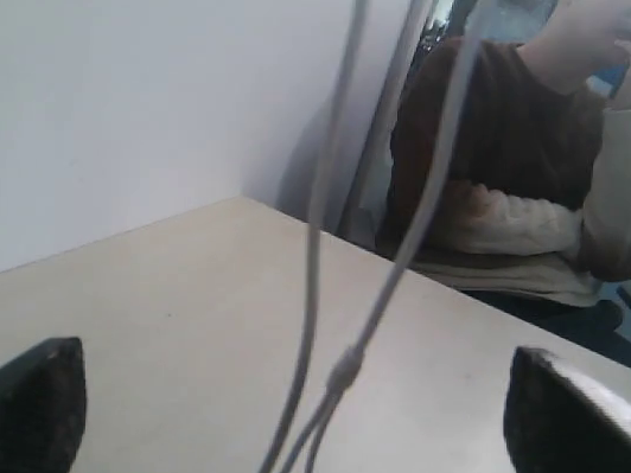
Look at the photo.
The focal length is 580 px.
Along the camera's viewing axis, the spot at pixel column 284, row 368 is 53.2 centimetres out.
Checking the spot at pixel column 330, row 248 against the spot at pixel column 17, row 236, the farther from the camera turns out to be the spot at pixel column 330, row 248.
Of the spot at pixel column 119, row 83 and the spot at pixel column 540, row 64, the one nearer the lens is the spot at pixel column 119, row 83.
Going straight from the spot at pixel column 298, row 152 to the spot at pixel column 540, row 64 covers 42.4 centimetres.
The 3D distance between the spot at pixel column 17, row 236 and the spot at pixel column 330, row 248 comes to 39.9 centimetres.
